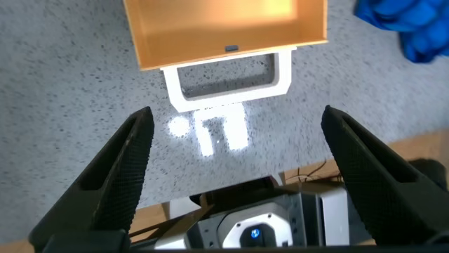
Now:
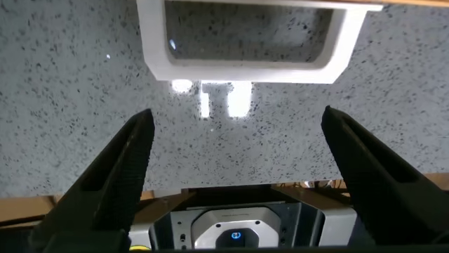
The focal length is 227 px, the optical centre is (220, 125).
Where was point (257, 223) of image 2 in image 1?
[269, 216]
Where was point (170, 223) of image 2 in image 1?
[199, 232]
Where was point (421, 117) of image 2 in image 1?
[359, 104]
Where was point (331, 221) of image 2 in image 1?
[328, 202]
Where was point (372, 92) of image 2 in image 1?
[318, 94]
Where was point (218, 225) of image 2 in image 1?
[238, 225]
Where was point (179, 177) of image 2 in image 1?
[201, 183]
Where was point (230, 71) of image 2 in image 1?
[222, 98]
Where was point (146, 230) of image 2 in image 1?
[181, 239]
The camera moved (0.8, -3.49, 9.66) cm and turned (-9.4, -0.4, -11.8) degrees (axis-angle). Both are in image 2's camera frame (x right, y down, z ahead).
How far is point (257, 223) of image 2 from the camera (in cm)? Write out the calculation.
Match in image 1: (269, 216)
Lens distortion: small
Without the rotation = (269, 216) rotated by (9.4, 0.4, 11.8) degrees = (253, 183)
Disparity in y = 183 − 223 = -40 px
Pixels from centre = 183 − 125 = 58 px
Depth = (focal length × move down − pixels from centre × move ahead) / disparity = (227 × (-3.49) − 58 × 9.66) / (-40) = (-792.23 − 560.28) / (-40) = -1352.51 / (-40) = 33.8 cm
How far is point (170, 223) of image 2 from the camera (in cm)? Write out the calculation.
Match in image 1: (199, 232)
Lens distortion: small
Without the rotation = (199, 232) rotated by (9.4, 0.4, 11.8) degrees = (185, 184)
Disparity in y = 184 − 223 = -39 px
Pixels from centre = 184 − 125 = 59 px
Depth = (focal length × move down − pixels from centre × move ahead) / disparity = (227 × (-3.49) − 59 × 9.66) / (-39) = (-792.23 − 569.94) / (-39) = -1362.17 / (-39) = 34.9 cm
